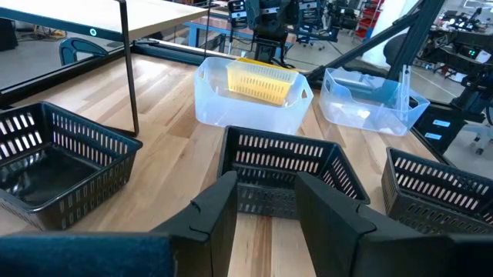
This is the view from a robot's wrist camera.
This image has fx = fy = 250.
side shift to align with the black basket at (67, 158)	23.1 cm left.
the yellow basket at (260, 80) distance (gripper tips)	44.5 cm.
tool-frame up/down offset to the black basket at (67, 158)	6.7 cm down.
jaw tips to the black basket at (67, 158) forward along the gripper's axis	17.8 cm.
